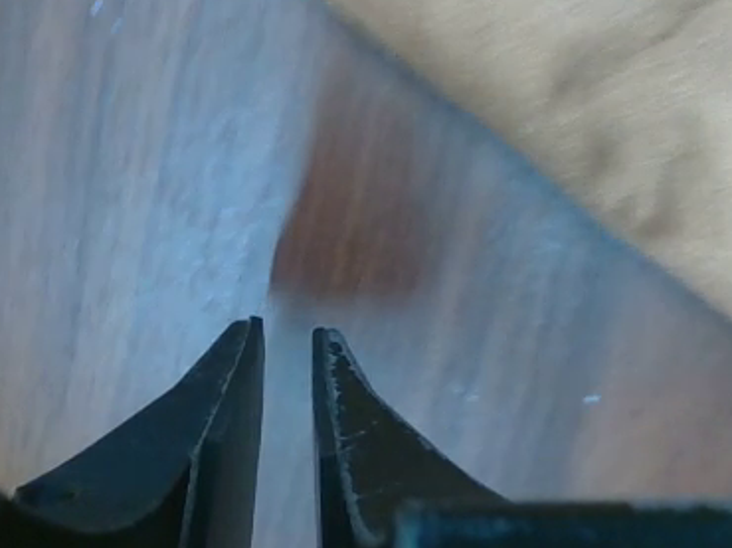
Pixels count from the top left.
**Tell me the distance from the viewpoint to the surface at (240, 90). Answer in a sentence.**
The z-distance from the camera to the surface at (240, 90) is 14.7 cm.

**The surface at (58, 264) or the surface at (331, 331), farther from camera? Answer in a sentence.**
Of the surface at (58, 264) and the surface at (331, 331), the camera is farther from the surface at (58, 264).

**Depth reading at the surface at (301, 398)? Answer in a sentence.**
The camera is separated from the surface at (301, 398) by 17.3 cm.

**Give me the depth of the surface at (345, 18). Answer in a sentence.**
The range from the camera to the surface at (345, 18) is 14.1 cm.

